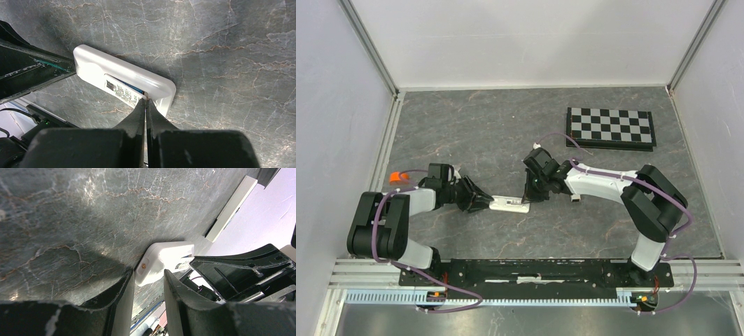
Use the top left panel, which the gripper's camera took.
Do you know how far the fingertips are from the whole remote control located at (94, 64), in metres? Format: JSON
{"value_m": 0.072}
